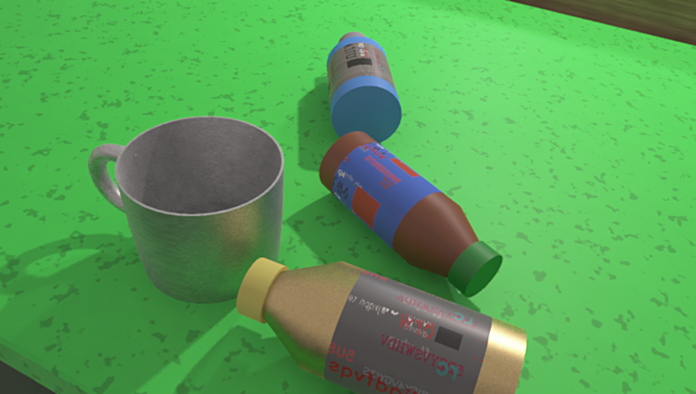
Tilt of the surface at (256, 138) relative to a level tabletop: 90 degrees
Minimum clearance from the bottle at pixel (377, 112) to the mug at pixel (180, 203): 9.4 cm
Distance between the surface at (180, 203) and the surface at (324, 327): 15.0 cm
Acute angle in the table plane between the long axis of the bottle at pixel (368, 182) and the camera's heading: 43 degrees
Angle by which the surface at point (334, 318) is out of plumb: 57 degrees
